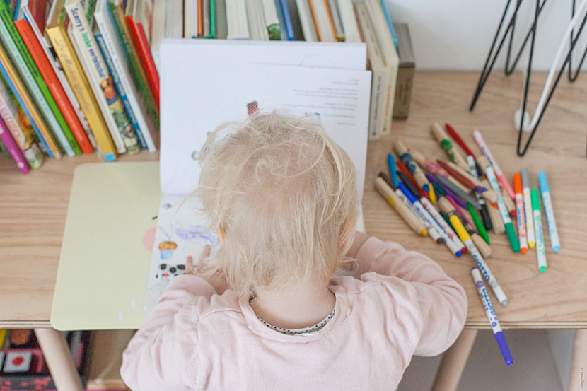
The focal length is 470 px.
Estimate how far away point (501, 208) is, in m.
0.871
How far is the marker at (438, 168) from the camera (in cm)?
92.7
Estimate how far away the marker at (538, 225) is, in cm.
83.7
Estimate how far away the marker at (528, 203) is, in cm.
87.0
